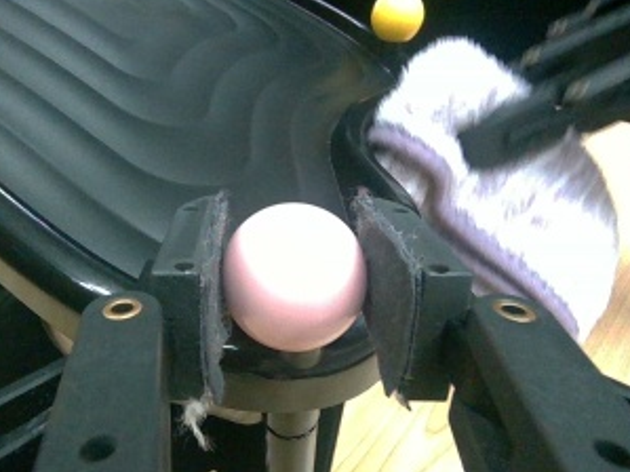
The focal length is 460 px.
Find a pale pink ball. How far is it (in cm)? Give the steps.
Position in the image: (291, 274)
Edges: (294, 203), (294, 350)
Apparent size = 350 − 203 = 147 px
True size ≈ 3.1 cm
Depth = focal length × true size ÷ apparent size = 460 × 3.1 ÷ 147 = 9.7 cm
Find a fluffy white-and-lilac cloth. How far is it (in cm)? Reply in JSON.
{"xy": [506, 190], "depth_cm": 19.3}
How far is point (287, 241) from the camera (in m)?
0.09
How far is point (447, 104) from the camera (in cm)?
19.5
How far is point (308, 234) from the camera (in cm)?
9.4
